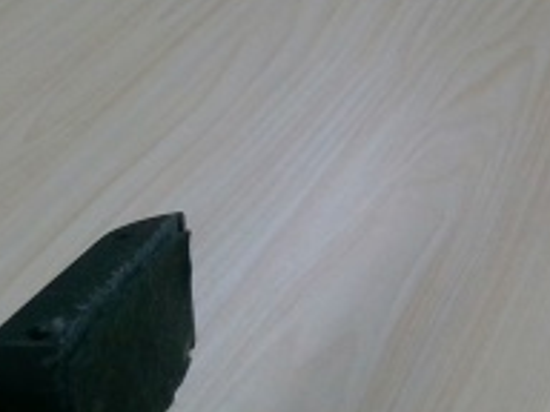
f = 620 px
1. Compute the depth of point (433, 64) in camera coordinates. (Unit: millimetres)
331 millimetres
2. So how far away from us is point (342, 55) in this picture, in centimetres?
33.8 centimetres
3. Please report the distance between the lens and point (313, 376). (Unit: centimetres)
24.5 centimetres
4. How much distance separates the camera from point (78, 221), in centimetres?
29.3 centimetres
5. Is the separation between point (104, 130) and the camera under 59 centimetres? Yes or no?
yes
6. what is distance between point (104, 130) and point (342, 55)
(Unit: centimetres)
12.8 centimetres
